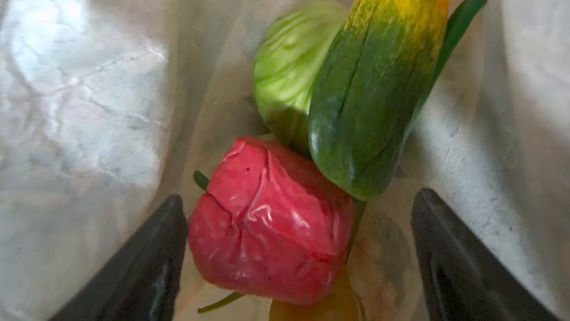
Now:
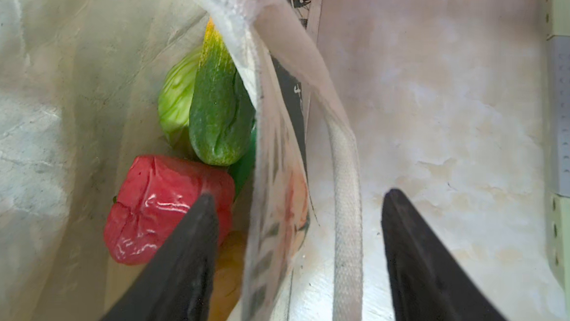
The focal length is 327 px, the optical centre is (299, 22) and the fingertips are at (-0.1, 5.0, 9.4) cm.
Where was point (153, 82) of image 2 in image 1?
[251, 31]
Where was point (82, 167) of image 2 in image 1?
[175, 125]
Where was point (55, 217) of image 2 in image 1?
[143, 189]
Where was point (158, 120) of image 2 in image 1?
[251, 80]
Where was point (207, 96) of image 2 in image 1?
[363, 94]
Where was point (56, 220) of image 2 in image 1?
[144, 193]
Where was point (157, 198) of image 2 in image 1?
[270, 214]
